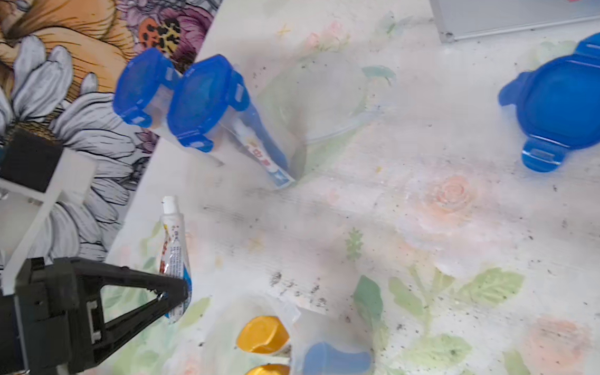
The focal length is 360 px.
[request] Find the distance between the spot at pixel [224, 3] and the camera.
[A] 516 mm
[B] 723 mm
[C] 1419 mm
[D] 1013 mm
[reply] B
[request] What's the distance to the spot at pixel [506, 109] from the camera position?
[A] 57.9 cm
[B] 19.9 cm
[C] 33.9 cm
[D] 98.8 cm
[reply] C
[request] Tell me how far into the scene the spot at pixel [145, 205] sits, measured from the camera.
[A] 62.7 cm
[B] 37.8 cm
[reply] A
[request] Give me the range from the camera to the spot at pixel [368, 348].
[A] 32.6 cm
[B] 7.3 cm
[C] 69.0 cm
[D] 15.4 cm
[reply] A
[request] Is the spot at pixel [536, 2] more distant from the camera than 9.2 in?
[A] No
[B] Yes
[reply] B
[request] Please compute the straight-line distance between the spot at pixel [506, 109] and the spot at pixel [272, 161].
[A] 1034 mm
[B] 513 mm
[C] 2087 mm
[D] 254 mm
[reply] D
